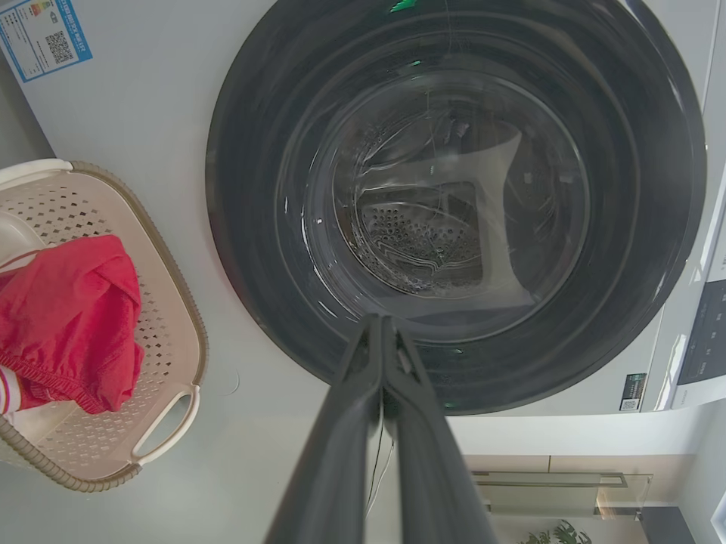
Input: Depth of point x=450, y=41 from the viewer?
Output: 332 millimetres.
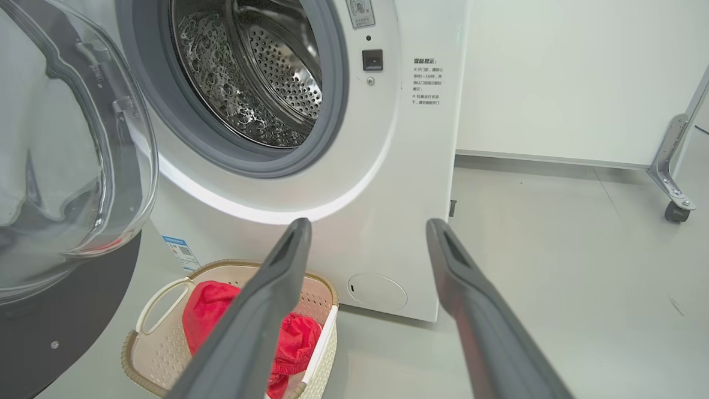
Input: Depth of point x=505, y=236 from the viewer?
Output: 752 millimetres.
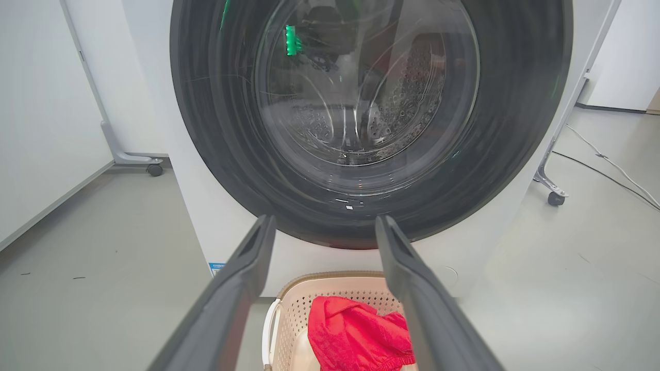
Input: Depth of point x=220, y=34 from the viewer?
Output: 290 millimetres.
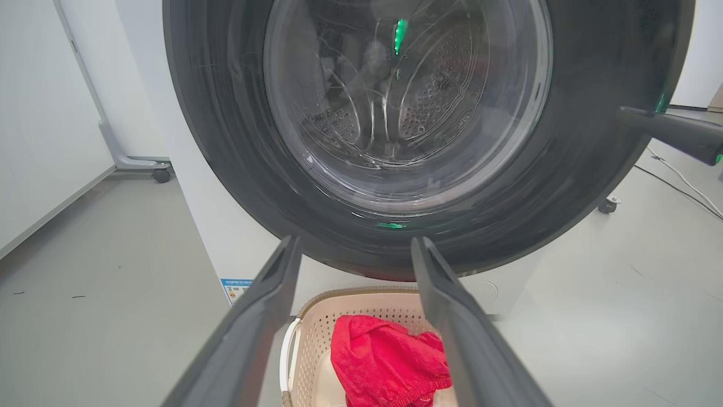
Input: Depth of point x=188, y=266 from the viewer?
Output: 713 millimetres.
